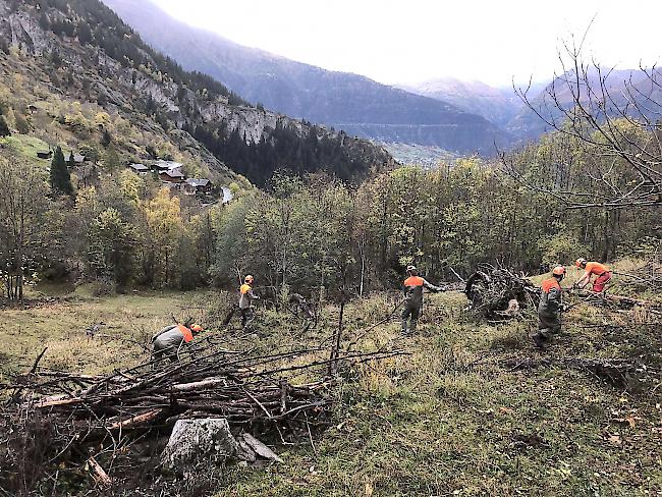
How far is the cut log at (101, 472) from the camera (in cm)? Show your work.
Endpoints: (88, 458), (109, 485)
Real span ≈ 39.4 cm
Span in the image = sqrt((109 - 88)^2 + (485 - 458)^2) = 34 px
Focal length ≈ 450 px
Depth = focal length * real span / span in the image = 450 * 39.4 / 34 = 521.5 cm
